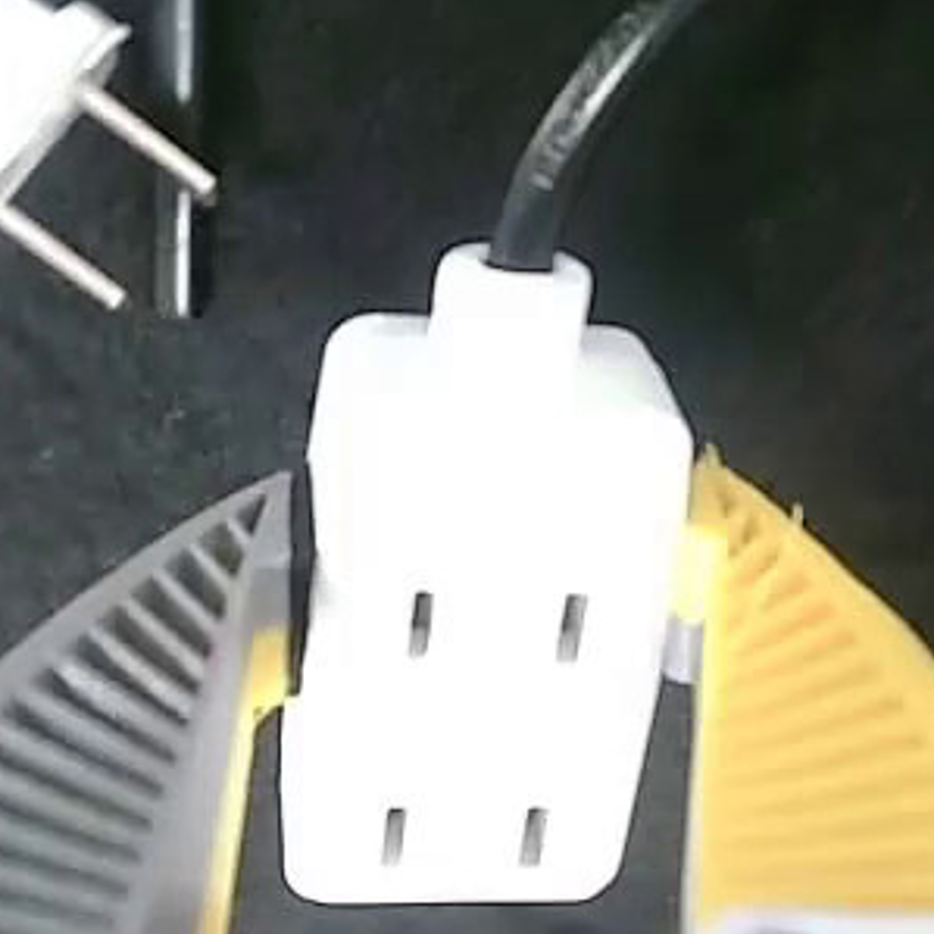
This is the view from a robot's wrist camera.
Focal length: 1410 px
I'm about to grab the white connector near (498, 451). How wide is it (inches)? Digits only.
1.2

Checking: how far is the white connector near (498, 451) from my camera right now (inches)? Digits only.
4.6

